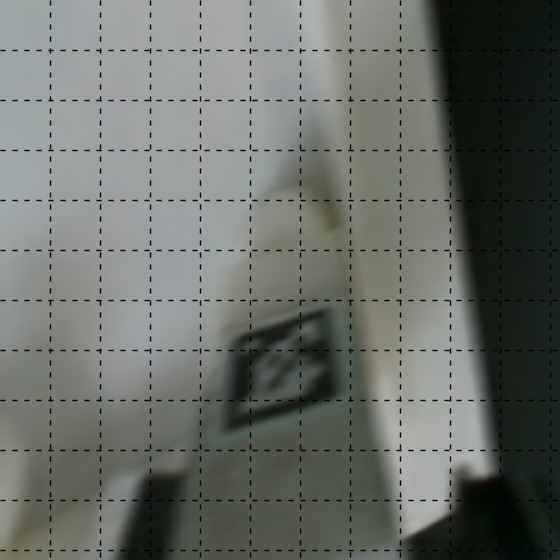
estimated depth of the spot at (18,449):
6.2 inches.
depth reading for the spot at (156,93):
5.3 inches.
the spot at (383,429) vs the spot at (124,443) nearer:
The spot at (383,429).
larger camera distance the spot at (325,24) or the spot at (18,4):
The spot at (18,4).
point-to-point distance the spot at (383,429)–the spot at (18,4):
4.8 inches.
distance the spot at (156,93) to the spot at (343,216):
2.4 inches.
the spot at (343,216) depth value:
4.5 inches.
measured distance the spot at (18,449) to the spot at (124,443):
1.4 inches.
